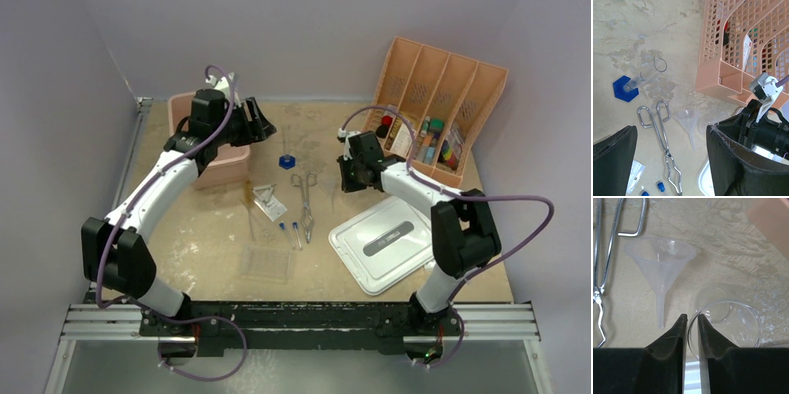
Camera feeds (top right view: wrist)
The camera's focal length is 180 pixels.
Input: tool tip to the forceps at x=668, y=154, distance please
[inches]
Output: 10.7 in.
